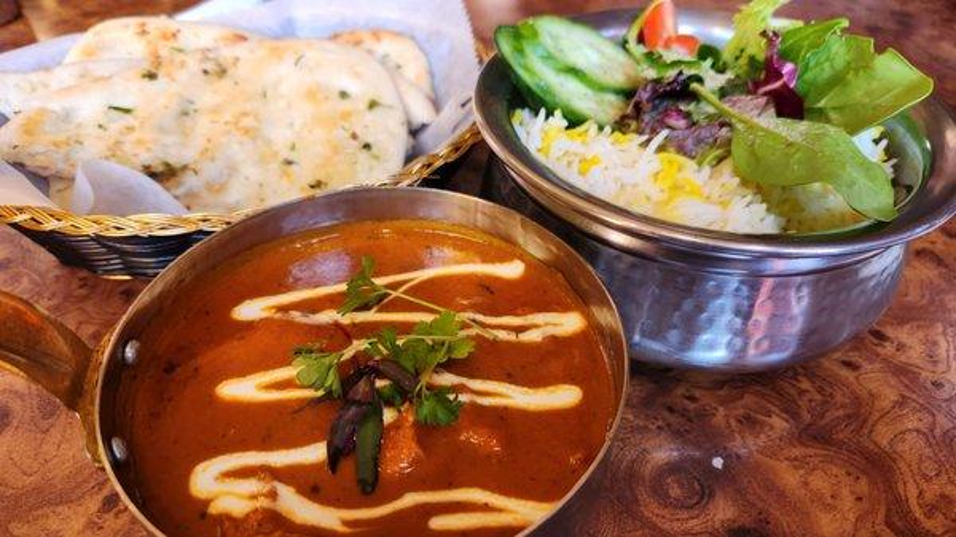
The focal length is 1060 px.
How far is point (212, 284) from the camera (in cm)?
29.2
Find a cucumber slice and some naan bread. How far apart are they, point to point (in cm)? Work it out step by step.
Cucumber slice: pixel (555, 82), depth ≈ 35.8 cm
Naan bread: pixel (215, 35), depth ≈ 43.2 cm
Difference across the image ≈ 13.6 cm
Depth difference = 43.2 − 35.8 = 7.4 cm
Distance = √(difference across the image² + depth difference²) = √(13.6² + 7.4²) = 15.5 cm
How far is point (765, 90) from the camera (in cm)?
35.6
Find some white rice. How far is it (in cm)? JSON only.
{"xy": [681, 179], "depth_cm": 33.8}
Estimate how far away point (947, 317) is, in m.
0.347
